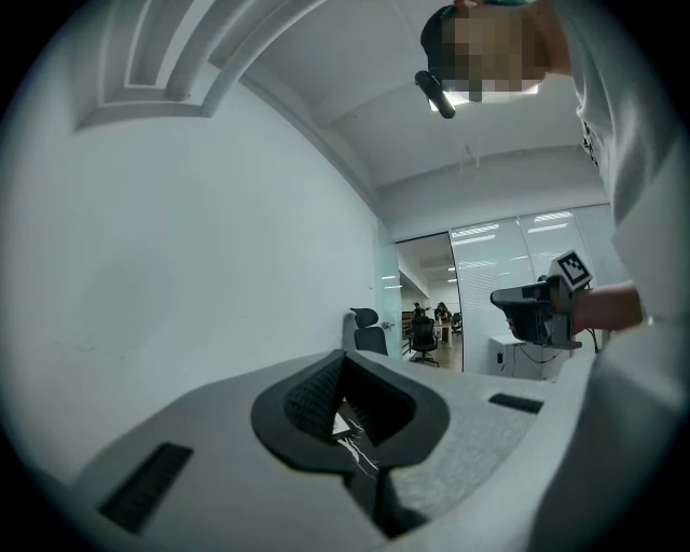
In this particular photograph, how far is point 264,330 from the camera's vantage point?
0.705 metres

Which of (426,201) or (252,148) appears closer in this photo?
(252,148)

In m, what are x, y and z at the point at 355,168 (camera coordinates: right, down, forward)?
(0.160, -1.609, 2.216)

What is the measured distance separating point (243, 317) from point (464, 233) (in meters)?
2.883

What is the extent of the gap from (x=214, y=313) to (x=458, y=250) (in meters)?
2.827

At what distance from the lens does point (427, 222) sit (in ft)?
8.233

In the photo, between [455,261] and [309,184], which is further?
[455,261]

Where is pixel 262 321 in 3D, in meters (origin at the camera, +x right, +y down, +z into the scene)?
(-0.386, 0.223, 0.704)

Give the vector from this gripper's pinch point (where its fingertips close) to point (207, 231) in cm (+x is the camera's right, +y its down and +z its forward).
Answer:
(-56.7, -23.0, 42.8)

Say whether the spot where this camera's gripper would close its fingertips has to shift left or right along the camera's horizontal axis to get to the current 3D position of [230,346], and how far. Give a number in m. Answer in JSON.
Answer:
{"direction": "left", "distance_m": 0.476}

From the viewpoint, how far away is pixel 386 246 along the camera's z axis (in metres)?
2.338

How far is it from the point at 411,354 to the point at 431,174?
4.127 meters

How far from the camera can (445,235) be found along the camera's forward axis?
98.86 inches

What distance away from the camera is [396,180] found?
2.741 metres

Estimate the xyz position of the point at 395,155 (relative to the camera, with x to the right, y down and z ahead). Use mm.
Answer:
(815, -1923, 2229)

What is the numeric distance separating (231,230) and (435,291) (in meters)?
5.406

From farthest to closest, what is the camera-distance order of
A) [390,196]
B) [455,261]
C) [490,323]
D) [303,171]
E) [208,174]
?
[390,196], [455,261], [490,323], [303,171], [208,174]

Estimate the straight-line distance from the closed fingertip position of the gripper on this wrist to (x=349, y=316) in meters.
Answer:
1.276

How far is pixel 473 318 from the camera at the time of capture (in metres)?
1.856

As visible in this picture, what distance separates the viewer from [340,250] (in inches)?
53.90

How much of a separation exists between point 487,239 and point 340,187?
2255 mm

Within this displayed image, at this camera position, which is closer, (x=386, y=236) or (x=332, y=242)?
(x=332, y=242)

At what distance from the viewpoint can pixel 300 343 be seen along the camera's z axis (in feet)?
2.854

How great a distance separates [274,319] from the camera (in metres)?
0.761

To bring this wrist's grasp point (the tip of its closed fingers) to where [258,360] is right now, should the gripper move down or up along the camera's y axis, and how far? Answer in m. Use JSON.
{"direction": "down", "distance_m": 0.341}

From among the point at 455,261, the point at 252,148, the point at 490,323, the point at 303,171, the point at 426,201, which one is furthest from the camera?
the point at 426,201

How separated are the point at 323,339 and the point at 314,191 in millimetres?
1093
